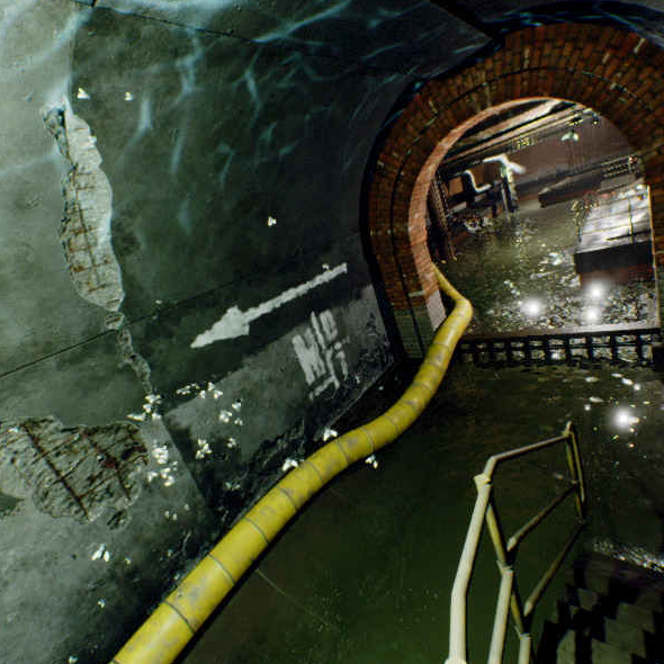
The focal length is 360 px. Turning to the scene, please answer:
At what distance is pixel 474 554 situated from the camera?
4.16 ft

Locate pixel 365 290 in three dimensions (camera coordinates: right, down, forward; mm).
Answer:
(594, -726, 6374)

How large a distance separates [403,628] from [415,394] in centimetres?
302

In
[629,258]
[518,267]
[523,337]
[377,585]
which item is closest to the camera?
[377,585]

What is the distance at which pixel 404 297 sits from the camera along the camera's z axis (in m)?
6.64

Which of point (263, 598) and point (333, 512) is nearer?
point (263, 598)

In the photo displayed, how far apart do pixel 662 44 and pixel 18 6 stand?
5.12 meters

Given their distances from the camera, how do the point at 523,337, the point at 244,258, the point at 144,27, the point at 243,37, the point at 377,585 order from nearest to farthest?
1. the point at 144,27
2. the point at 243,37
3. the point at 377,585
4. the point at 244,258
5. the point at 523,337

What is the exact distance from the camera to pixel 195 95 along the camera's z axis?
9.00 ft

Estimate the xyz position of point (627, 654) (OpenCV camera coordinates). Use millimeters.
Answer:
(1503, 1640, 1781)

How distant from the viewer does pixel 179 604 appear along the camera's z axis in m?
3.21

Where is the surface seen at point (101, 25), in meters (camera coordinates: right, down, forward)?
(-1.22, -1.63, 1.96)

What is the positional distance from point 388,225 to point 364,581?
16.8 feet

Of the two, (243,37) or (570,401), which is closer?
(243,37)

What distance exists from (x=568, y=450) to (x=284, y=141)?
161 inches

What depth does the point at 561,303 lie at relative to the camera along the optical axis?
20840 millimetres

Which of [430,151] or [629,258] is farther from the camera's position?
[629,258]

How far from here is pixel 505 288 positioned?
27561 millimetres

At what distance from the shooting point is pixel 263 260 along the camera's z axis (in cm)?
457

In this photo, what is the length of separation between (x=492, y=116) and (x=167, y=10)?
928 centimetres

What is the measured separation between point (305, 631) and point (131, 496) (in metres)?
2.03

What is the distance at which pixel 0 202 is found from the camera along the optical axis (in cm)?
231

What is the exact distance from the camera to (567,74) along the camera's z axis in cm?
421
